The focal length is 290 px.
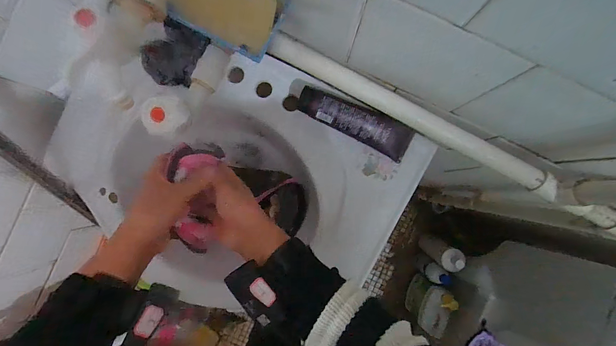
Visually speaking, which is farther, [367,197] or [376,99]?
[367,197]

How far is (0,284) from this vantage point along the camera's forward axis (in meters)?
0.61

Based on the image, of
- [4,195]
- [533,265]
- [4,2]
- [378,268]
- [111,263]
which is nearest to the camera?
[111,263]

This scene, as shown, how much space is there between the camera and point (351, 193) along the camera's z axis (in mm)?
493

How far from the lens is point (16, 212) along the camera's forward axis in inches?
21.90

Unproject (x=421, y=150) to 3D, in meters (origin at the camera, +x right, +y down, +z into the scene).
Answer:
(0.183, -0.037, 0.474)

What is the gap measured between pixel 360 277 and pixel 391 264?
750 mm

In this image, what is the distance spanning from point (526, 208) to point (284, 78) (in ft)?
1.67

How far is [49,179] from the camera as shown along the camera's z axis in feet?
1.60

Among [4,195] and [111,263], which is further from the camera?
[4,195]

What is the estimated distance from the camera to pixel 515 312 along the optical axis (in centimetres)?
71.8

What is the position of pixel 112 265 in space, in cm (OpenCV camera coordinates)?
(-19.6, 9.2, 29.3)

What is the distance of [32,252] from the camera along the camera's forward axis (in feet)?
2.15

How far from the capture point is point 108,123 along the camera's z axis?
20.52 inches

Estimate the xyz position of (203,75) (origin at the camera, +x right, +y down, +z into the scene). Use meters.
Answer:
(-0.121, -0.113, 0.339)

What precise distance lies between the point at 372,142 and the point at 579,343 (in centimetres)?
58.0

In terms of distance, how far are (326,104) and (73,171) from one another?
470 millimetres

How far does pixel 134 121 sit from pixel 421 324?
1055 millimetres

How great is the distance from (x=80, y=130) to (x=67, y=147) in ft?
0.13

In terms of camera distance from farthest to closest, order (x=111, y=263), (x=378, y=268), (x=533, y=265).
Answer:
(x=378, y=268), (x=533, y=265), (x=111, y=263)

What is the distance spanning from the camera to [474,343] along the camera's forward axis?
2.452 feet

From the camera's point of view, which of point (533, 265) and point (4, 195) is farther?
point (533, 265)

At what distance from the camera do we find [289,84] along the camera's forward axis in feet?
1.60
